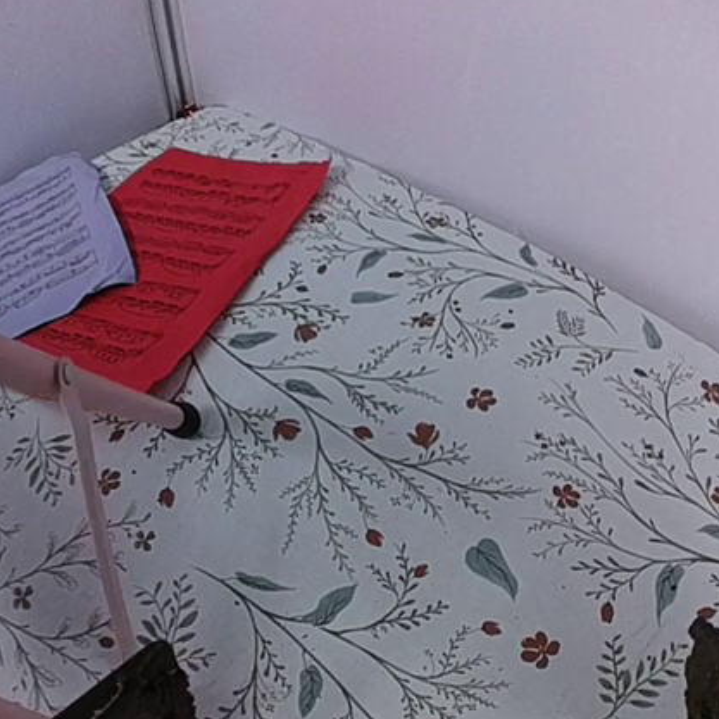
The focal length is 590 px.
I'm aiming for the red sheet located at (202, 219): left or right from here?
left
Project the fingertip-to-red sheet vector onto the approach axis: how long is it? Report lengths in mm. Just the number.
393
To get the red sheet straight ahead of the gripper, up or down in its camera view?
up
